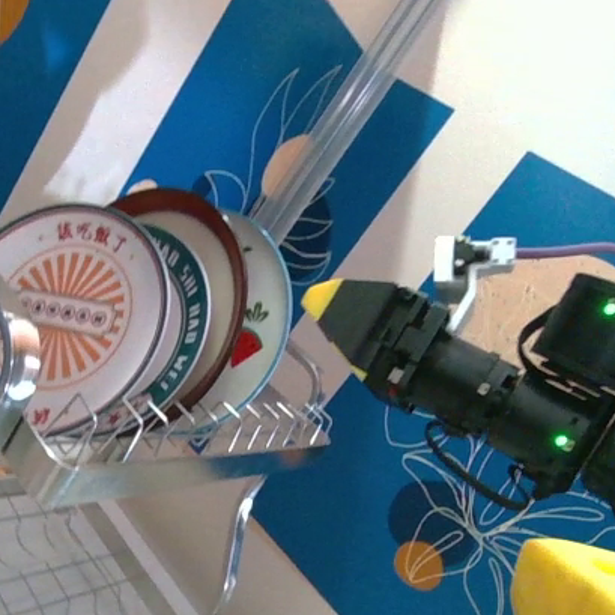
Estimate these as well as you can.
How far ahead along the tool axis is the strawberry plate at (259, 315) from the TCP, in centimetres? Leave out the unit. 39
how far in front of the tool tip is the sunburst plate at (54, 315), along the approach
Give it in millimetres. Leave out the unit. 325
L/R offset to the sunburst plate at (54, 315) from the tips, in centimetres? 13 to the left
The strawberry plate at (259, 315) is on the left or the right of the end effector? right
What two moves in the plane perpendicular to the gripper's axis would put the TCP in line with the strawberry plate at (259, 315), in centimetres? 2 to the right / 11 down
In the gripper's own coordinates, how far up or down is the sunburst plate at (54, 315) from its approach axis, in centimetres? 9 down
